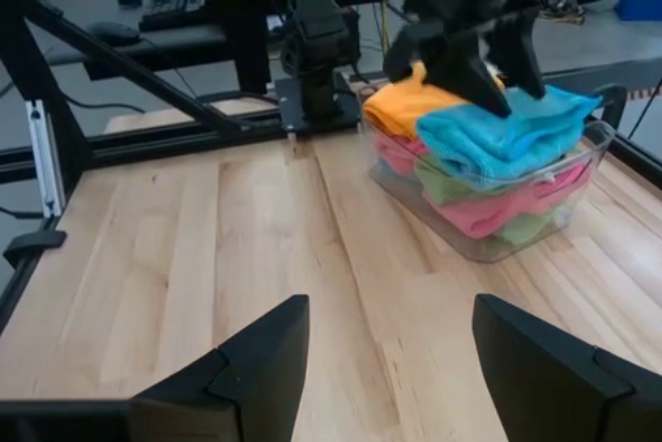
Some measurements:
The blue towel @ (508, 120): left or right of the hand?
right
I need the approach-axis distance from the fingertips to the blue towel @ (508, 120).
32.9 centimetres
